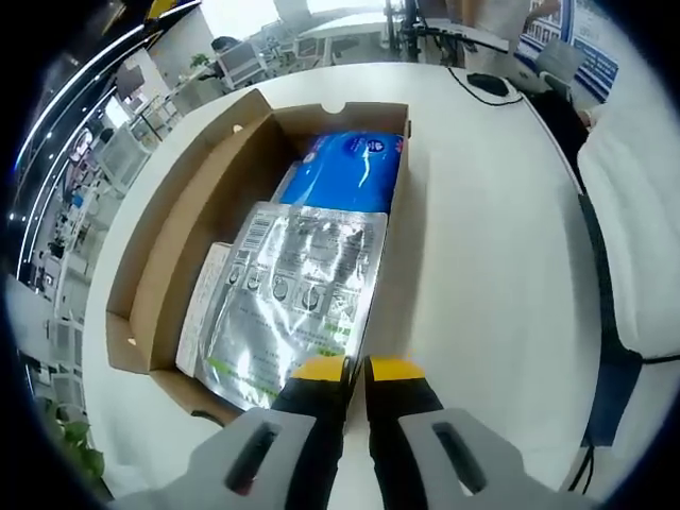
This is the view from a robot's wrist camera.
**Question:** For my depth test, please say which of point (294, 159) and the white table at (478, 244) is the farther object.
**Answer:** point (294, 159)

**Question:** Range to the pale printed packet at (202, 303)? Use cm. Leave out the unit.
**Answer:** 14.6

**Question:** Straight-line distance, the pale printed packet at (202, 303) to the silver foil pouch at (303, 292)? Use cm. Leave out the unit.
**Answer:** 9.0

**Question:** camera distance: the blue soft pack at (351, 170) less than the silver foil pouch at (303, 292)? (Y/N)
**Answer:** N

**Question:** Along the viewing direction, how far away is point (218, 376)? Use cm. Leave out the unit.
**Answer:** 12.1

